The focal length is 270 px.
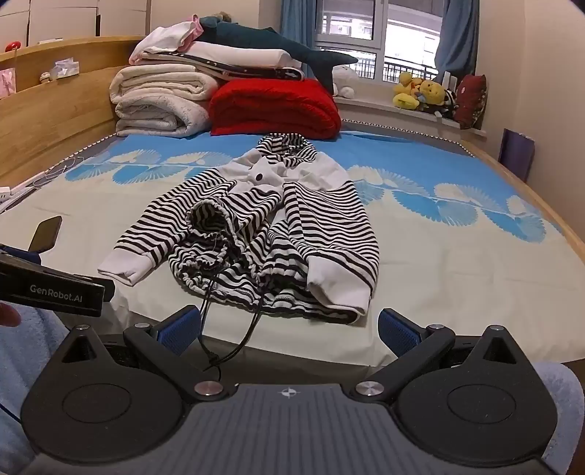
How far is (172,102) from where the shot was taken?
1043 millimetres

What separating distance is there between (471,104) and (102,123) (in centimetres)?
214.7

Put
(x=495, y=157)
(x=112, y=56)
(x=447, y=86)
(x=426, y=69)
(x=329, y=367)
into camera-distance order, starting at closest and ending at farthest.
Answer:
(x=329, y=367) < (x=112, y=56) < (x=495, y=157) < (x=447, y=86) < (x=426, y=69)

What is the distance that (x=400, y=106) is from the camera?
1.402 meters

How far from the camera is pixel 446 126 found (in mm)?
1386

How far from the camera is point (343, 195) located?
662mm

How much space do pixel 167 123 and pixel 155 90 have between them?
0.194 meters

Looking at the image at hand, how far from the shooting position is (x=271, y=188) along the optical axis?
0.601m

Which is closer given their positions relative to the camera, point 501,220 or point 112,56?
point 501,220

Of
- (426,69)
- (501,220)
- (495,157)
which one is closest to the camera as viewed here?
(501,220)

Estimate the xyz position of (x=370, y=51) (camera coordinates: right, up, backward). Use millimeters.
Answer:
(715, 1776, -1947)

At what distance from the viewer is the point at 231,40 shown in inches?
41.46

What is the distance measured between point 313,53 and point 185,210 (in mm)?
1038

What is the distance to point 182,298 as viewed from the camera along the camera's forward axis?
380 mm

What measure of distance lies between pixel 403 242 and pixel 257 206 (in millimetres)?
300

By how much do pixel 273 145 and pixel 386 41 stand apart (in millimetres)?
2071

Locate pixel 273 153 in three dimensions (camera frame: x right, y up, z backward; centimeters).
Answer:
(-5.8, 30.4, -85.6)

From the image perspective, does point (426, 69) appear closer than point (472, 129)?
No

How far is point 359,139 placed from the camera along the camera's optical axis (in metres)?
1.164

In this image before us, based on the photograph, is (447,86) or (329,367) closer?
(329,367)

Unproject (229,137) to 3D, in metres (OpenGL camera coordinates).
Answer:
(-0.270, 0.477, -1.104)

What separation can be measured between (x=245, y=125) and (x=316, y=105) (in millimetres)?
322

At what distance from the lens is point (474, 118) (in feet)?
4.250
